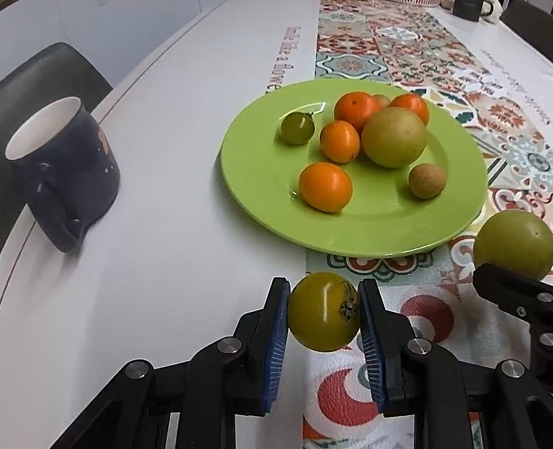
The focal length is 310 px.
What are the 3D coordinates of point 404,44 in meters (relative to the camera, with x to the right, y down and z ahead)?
(0.207, -0.304, 0.430)

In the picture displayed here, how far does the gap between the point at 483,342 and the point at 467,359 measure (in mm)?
17

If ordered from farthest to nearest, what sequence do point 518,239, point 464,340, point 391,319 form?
point 464,340 → point 518,239 → point 391,319

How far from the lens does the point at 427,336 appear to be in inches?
6.19

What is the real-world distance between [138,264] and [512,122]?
414mm

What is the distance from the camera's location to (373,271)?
18.8 cm

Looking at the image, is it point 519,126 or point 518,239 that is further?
point 519,126

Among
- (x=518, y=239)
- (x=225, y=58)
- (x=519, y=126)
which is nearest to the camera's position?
(x=518, y=239)

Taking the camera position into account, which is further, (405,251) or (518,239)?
(405,251)

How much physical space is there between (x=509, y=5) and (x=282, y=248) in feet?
3.517

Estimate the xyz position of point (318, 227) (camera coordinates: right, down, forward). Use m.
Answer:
(0.026, 0.002, 0.191)

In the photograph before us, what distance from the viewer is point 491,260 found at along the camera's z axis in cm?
13.3

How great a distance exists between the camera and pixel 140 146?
0.288 meters

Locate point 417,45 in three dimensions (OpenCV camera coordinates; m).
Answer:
(0.231, -0.308, 0.429)

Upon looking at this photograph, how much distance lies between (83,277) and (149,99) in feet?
0.805

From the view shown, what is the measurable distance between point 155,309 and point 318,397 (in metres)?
0.110

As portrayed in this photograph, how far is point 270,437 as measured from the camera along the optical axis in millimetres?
134

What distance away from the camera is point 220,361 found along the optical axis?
0.074 metres

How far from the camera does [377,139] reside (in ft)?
0.691

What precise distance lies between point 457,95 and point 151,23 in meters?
1.347

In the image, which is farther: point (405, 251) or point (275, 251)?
point (275, 251)

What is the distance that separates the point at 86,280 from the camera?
19.9 centimetres

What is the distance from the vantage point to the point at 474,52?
1.414 feet
